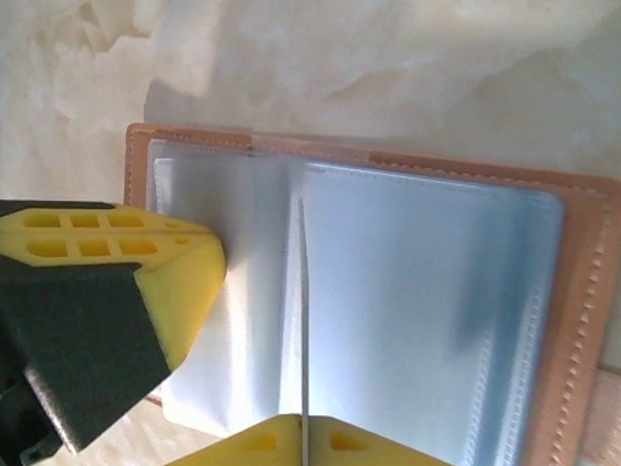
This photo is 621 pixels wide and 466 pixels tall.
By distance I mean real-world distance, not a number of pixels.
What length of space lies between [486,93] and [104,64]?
14.8 cm

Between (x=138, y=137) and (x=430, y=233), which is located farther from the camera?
(x=138, y=137)

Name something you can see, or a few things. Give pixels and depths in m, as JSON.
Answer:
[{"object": "open card holder", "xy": [586, 317], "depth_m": 0.114}]

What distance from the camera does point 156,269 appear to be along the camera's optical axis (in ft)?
0.453

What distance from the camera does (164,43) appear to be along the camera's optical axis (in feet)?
0.599

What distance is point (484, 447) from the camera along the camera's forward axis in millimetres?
133

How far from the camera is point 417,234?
132 millimetres

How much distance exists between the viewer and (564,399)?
0.120 meters

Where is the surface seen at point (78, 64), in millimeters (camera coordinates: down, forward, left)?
(-68, 215, 94)

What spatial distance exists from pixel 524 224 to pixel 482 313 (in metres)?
0.023

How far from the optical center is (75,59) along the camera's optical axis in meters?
0.216

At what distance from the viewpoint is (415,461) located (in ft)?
0.239

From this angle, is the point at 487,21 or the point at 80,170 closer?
the point at 487,21

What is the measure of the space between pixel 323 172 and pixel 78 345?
0.078 m

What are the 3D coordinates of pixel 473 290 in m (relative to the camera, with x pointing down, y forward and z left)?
(0.014, 0.127, -0.038)

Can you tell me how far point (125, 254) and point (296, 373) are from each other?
62mm

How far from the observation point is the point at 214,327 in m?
0.186

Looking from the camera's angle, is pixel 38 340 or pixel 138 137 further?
pixel 138 137
